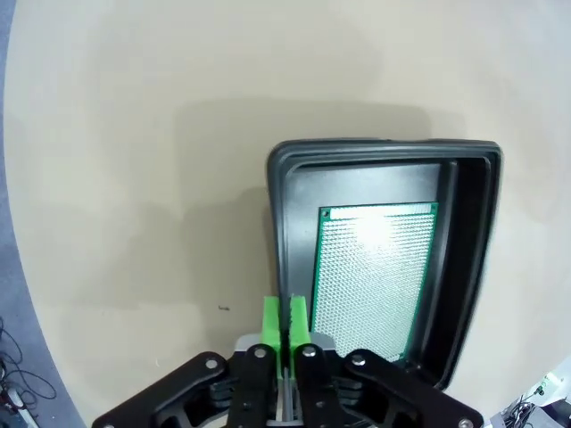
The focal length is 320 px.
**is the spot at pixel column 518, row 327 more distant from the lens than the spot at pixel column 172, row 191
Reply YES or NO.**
YES.

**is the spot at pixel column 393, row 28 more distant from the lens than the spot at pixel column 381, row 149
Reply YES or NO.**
YES.

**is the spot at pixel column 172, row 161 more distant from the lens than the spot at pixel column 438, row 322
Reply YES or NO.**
NO.

